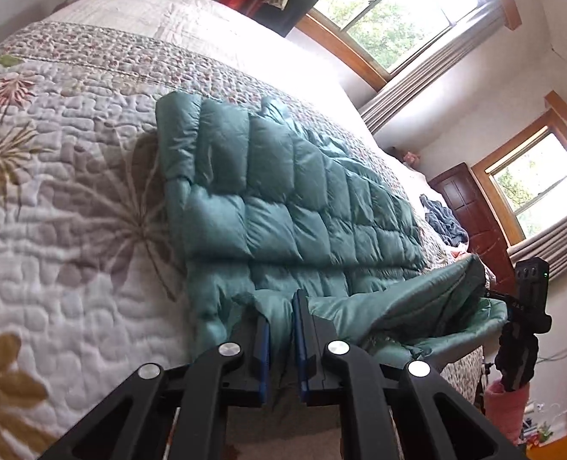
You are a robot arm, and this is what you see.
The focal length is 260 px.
Would you say pixel (358, 187) lies more than 0.8 meters from where the camera is? nope
Please compare pixel (355, 185) and pixel (318, 43) and say which is nearer to the camera. pixel (355, 185)
How far off is pixel (260, 34) from whoever took this picture? Round it. about 0.7 meters
Now determine: pixel (431, 206) or pixel (443, 159), which is farther from the camera? pixel (443, 159)
How much distance separates the camera from pixel (496, 150)? Round it. about 2.1 meters
In the actual world, pixel (496, 150) is how far from pixel (318, 43)? Round it. about 2.2 meters
What distance separates pixel (358, 187) from pixel (260, 34)? Round it. about 0.8 meters
